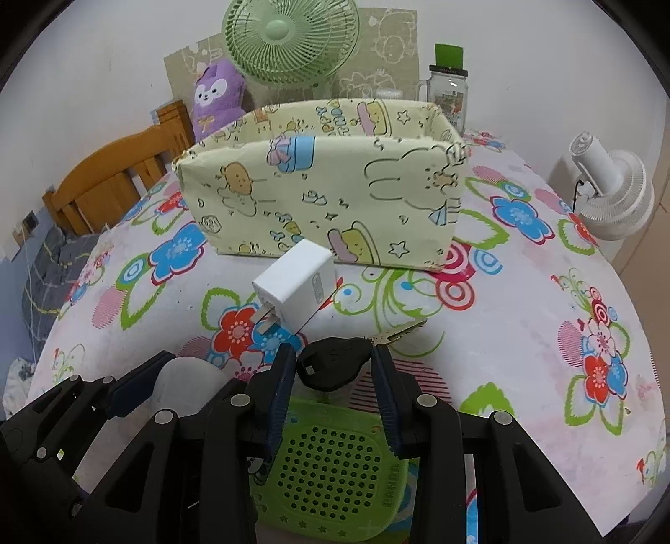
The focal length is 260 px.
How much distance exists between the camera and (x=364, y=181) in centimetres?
13.3

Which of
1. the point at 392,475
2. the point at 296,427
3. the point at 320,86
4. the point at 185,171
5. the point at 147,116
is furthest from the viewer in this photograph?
the point at 147,116

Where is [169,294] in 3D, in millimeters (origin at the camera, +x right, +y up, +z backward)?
(-148, -7, -199)

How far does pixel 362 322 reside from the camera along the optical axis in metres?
0.164

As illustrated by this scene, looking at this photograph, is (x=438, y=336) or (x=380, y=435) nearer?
(x=380, y=435)

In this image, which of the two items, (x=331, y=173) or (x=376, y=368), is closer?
(x=376, y=368)

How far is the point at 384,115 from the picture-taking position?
0.218 meters

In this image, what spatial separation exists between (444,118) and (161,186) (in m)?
0.479

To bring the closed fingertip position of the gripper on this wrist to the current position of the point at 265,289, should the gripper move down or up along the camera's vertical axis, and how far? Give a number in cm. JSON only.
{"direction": "up", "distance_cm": 3.5}

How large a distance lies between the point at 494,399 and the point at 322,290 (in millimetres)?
128

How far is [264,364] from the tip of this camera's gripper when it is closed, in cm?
4.9

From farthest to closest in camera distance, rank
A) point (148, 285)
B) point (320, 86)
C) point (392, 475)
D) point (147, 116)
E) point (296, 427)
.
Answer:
point (147, 116) > point (320, 86) > point (148, 285) > point (296, 427) > point (392, 475)

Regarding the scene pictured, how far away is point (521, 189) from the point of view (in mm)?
258

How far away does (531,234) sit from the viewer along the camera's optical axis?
0.662 ft

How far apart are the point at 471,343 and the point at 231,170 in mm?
185

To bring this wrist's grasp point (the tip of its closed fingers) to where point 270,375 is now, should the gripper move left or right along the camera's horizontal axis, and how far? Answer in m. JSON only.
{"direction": "left", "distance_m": 0.025}

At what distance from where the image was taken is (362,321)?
164mm

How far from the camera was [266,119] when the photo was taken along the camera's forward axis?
24.0 cm

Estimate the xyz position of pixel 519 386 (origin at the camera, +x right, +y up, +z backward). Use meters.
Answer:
(0.114, -0.061, -0.119)

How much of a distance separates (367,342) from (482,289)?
105mm

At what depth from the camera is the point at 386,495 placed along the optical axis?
3.52 inches

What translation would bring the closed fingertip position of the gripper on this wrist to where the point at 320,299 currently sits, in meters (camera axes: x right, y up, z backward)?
(-0.009, 0.028, -0.040)

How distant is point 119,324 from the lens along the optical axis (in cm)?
18.2

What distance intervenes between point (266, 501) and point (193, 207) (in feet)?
0.669

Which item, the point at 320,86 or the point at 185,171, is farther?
the point at 320,86

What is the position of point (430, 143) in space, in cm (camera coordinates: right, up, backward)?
(5.0, 7.3, -11.0)

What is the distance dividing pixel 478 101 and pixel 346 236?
0.581 meters
